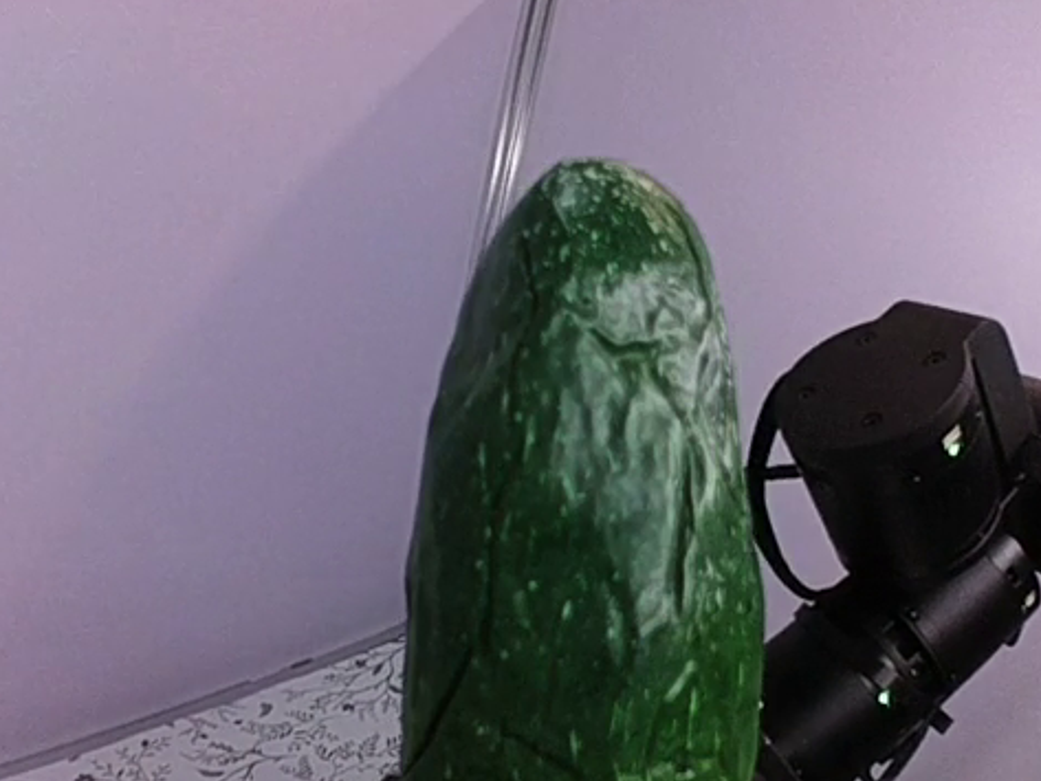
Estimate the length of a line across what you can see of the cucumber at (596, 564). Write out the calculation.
Real size ≈ 3.8 cm
Edges: (410, 559), (758, 570)
Apparent size = √((758 - 410)² + (570 - 559)²) = 348 px
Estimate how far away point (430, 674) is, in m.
0.07
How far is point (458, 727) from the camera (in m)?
0.07
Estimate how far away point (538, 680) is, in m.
0.07
